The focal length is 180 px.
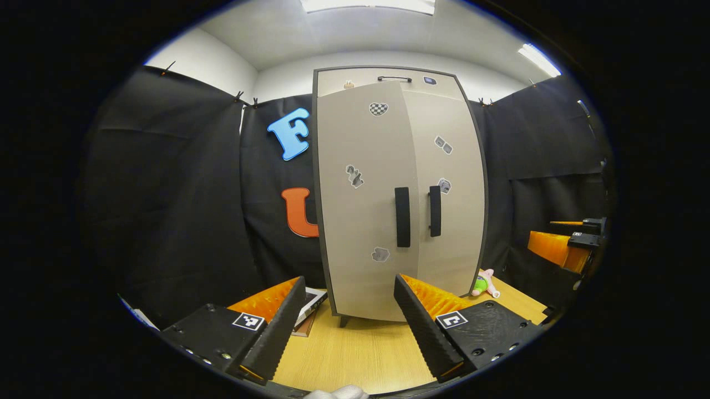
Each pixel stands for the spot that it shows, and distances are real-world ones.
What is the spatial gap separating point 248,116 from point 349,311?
4.228ft

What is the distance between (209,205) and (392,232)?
2.744 ft

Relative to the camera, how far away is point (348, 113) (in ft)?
1.282

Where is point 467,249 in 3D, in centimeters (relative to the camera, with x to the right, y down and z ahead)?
(33.7, 16.5, 42.9)

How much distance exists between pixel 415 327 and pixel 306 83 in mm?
1743

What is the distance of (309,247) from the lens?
0.987 meters

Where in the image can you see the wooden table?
(355, 354)

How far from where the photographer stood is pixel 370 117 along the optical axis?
372 mm

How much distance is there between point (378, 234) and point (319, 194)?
0.179 meters

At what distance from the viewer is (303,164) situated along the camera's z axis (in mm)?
967

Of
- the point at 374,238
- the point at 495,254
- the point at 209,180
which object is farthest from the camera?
the point at 495,254

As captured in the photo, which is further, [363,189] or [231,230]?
[231,230]

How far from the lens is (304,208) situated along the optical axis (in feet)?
3.202

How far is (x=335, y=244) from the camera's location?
427 millimetres

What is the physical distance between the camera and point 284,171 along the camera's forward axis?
95.9 cm

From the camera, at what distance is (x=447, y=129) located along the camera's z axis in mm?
400

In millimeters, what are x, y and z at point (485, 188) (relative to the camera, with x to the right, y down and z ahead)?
(396, -43, 427)

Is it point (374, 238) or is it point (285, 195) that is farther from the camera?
point (285, 195)
